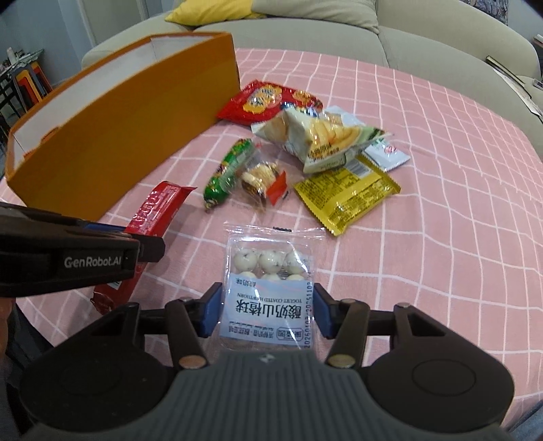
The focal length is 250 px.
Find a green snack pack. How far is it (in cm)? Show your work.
Pixel: (221, 184)
Opposite edges: (217, 167), (236, 179)
Size in the image = √((236 - 217)² + (179 - 167)²) = 22 px
Physical size ≈ 2.2 cm
Depth = focal length × physical size / size in the image = 250 × 2.2 / 22 = 25.0 cm
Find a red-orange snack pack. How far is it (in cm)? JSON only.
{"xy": [259, 101], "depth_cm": 29.1}
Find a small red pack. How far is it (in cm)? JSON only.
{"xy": [155, 215], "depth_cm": 17.8}
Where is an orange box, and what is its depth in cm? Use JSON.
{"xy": [97, 135], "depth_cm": 18.8}
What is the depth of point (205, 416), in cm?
3.8
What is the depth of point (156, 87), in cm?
21.1
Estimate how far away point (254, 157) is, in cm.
24.4
